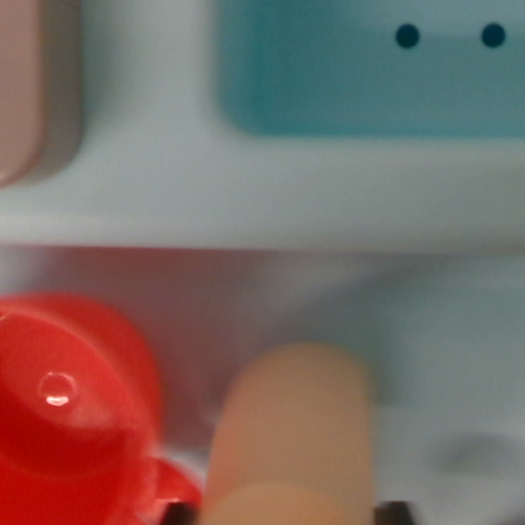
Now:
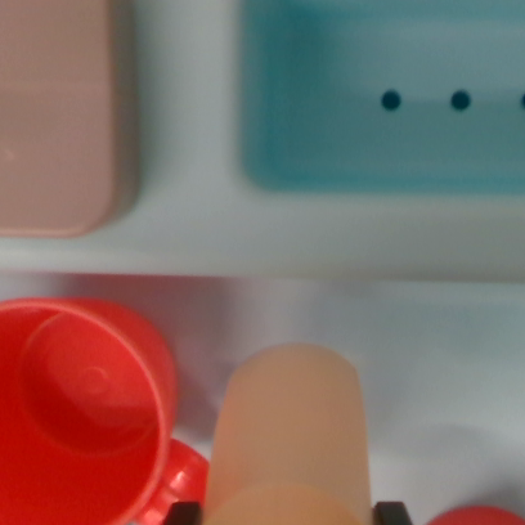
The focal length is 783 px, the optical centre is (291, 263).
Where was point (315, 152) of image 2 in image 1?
[315, 103]
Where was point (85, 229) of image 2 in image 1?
[9, 184]
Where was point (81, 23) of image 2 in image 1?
out of view
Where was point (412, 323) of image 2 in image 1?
[432, 313]
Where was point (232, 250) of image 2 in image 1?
[208, 214]
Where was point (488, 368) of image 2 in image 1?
[524, 366]
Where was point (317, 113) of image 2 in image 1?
[316, 56]
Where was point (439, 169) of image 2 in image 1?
[466, 122]
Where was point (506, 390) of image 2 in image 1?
out of view
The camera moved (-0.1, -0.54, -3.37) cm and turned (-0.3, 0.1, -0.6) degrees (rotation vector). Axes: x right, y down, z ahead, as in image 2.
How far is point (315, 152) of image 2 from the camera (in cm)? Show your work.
Match in image 1: (315, 103)
Lens distortion: small
Corrected for the turn = (315, 103) rotated by (0.3, -0.1, 0.6) degrees = (315, 99)
Parallax in y = 99 - 152 = -53 px
Pixels from centre = 99 - 263 = -164 px
Depth = (focal length * move down - pixels from centre * move ahead) / parallax = (783 * (-0.54) - (-164) * (-3.37)) / (-53) = (-422.82 - 552.68) / (-53) = -975.5 / (-53) = 18.4 cm
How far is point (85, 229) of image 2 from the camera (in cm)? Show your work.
Match in image 1: (9, 184)
Lens distortion: small
Corrected for the turn = (9, 184) rotated by (0.3, -0.1, 0.6) degrees = (8, 177)
Parallax in x = 8 - 85 = -77 px
Pixels from centre = 8 - 291 = -283 px
Depth = (focal length * move right - pixels from centre * move ahead) / parallax = (783 * (-0.1) - (-283) * (-3.37)) / (-77) = (-78.3 - 953.71) / (-77) = -1032.01 / (-77) = 13.4 cm
